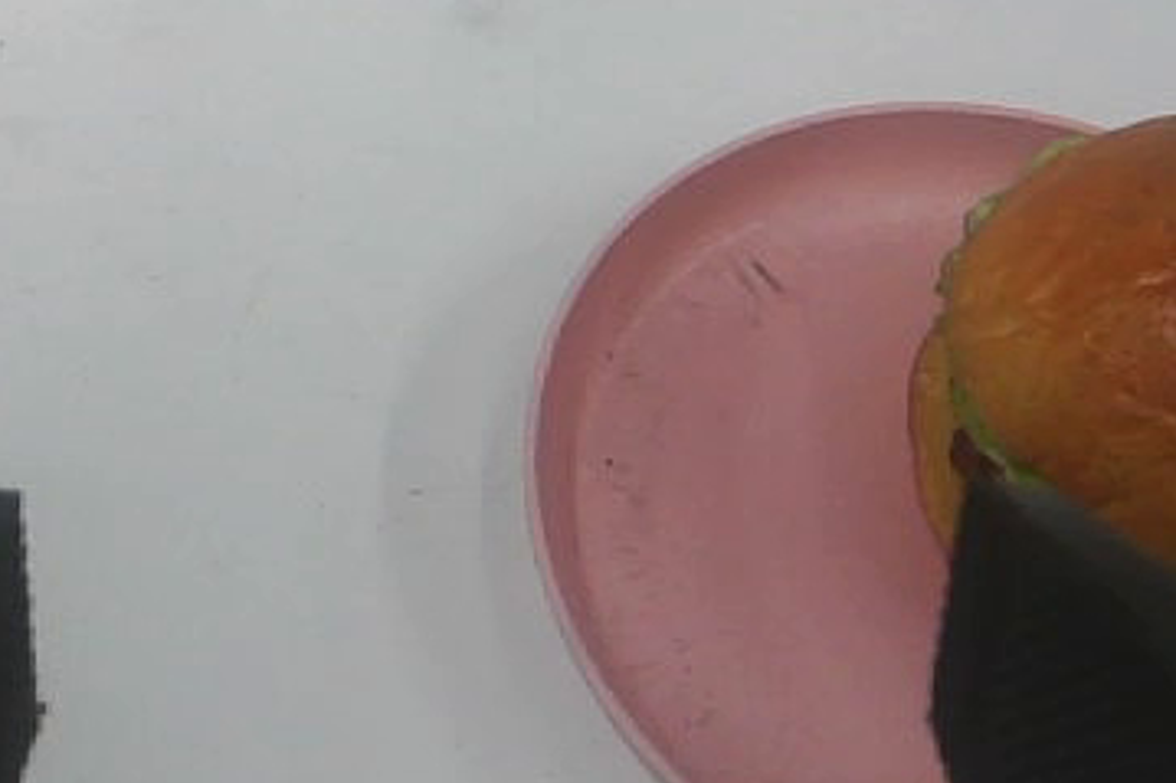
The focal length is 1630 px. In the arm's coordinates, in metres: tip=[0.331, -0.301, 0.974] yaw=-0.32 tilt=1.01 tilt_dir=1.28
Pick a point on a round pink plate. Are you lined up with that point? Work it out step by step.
Round pink plate: pixel (745, 447)
Spot straight below the gripper: below the image
Error right in the image ~ 0.061 m
Error up in the image ~ 0.140 m
Image right, in the arm's axes = (cos(yaw), sin(yaw)) = (cos(-0.32), sin(-0.32)) = (0.949, -0.315)
Image up, in the arm's axes = (-sin(yaw), cos(yaw)) = (0.315, 0.949)
Move = error right * image right + error up * image up = 0.061 * (0.949, -0.315) + 0.140 * (0.315, 0.949) = (0.102, 0.114) m
Goal = tip + move = (0.331, -0.301) + (0.102, 0.114) = (0.433, -0.187) m
Distance to move = sqrt(0.102**2 + 0.114**2) = 0.153 m
Lined up (within 0.02 m)? 0.153 >= 0.02, so no
